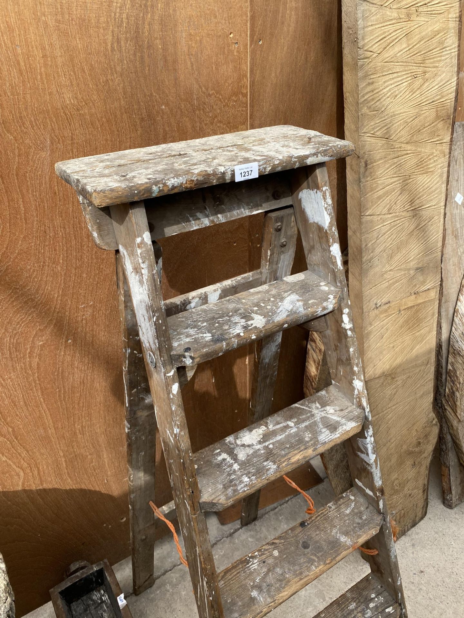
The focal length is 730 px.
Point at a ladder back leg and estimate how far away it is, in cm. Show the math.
Position in the image: (139, 441)
Edges: (119, 256), (146, 587)
Apparent size = √((146 − 119)² + (587 − 256)²) = 332 px
Actual size ≈ 67.1 cm
Distance from the camera = focal length × actual size / apparent size = 730 × 67.1 / 332 = 147.5 cm
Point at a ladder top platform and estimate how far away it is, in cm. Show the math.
Position in the image: (196, 162)
Edges: (60, 177), (349, 142)
Apparent size = √((349 − 60)² + (177 − 142)²) = 291 px
Actual size ≈ 45.1 cm
Distance from the camera = focal length × actual size / apparent size = 730 × 45.1 / 291 = 113.1 cm
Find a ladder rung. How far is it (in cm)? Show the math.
Position in the image: (248, 316)
Edges: (172, 343), (333, 286)
Apparent size = √((333 − 172)² + (343 − 286)²) = 171 px
Actual size ≈ 27.8 cm
Distance from the camera = focal length × actual size / apparent size = 730 × 27.8 / 171 = 118.7 cm
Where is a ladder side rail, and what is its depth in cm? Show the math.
Position in the image: (346, 358)
Edges: (306, 169), (402, 614)
Apparent size = √((402 − 306)² + (614 − 169)²) = 455 px
Actual size ≈ 79.0 cm
Distance from the camera = focal length × actual size / apparent size = 730 × 79.0 / 455 = 126.7 cm
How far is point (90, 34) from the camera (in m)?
1.240
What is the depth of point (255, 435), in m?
1.239
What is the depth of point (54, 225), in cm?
133.5
